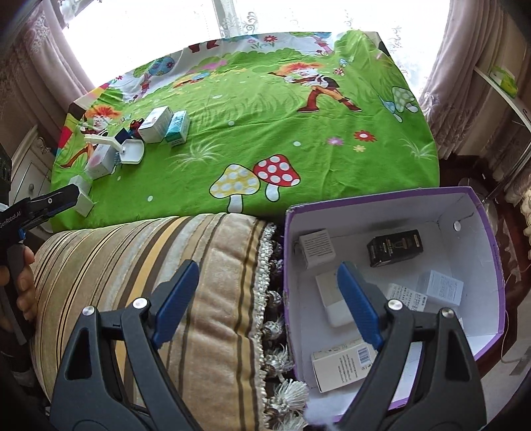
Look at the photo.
Straight-line distance, the barcode carton seen at (345,364) to the black carton seen at (394,247): 7 inches.
